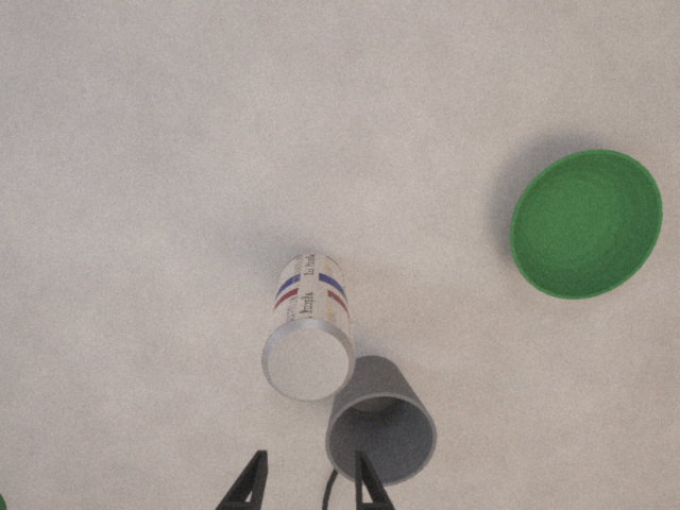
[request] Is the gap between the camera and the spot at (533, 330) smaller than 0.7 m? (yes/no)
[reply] Yes
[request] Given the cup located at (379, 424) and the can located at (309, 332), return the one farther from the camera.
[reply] The cup
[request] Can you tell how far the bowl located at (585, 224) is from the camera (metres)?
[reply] 0.375 m
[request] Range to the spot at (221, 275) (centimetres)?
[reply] 38.0 cm
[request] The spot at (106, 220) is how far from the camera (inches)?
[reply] 14.3 in
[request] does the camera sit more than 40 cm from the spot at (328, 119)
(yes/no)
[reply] No
